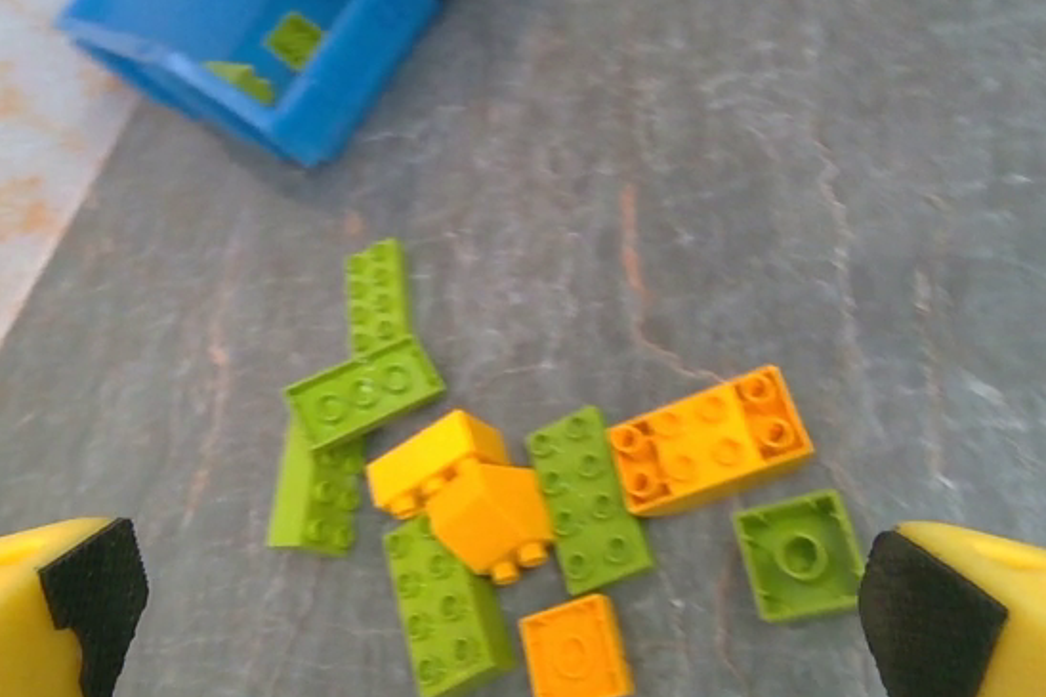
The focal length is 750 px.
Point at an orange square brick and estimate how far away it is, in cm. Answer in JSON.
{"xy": [573, 642], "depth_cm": 25.4}
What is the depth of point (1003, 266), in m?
0.25
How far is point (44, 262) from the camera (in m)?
0.62
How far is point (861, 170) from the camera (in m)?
0.29
